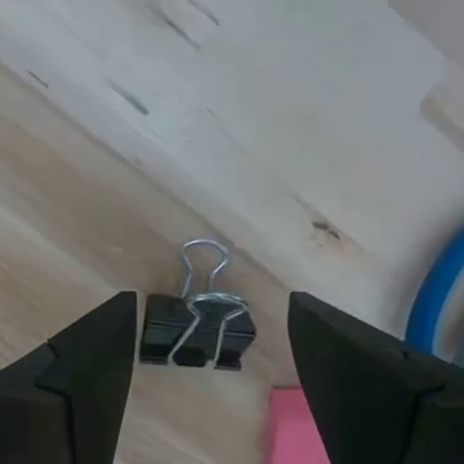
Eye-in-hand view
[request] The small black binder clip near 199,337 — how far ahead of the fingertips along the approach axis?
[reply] 0.009 metres
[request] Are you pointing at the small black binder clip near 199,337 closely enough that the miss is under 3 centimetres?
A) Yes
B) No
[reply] A
